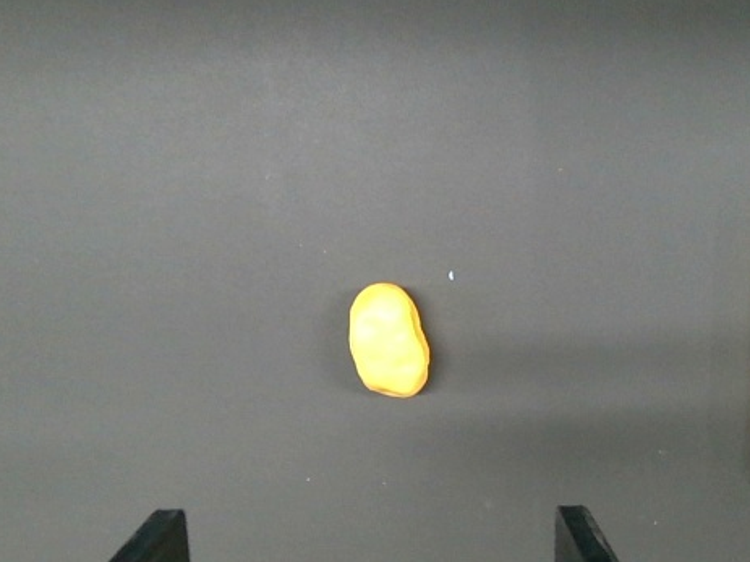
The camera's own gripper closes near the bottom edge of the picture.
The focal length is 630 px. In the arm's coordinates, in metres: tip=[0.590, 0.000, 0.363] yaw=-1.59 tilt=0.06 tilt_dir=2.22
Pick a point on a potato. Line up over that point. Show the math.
Potato: at (391, 340)
Spot straight below the gripper: (420, 338)
Gap right in the image ≈ -0.022 m
Gap up in the image ≈ 0.001 m
Image right, in the arm's axes = (cos(yaw), sin(yaw)) = (cos(-1.59), sin(-1.59)) = (-0.019, -1.000)
Image up, in the arm's axes = (-sin(yaw), cos(yaw)) = (1.000, -0.019)
Move = gap right · image right + gap up · image up = -0.022 · (-0.019, -1.000) + 0.001 · (1.000, -0.019) = (0.001, 0.022) m
Goal = tip + move = (0.590, 0.000) + (0.001, 0.022) = (0.591, 0.022) m
Length of the move = √(0.001² + 0.022²) = 0.022 m
Lined up before moving (within 0.02 m)? 0.022 ≥ 0.02, so no
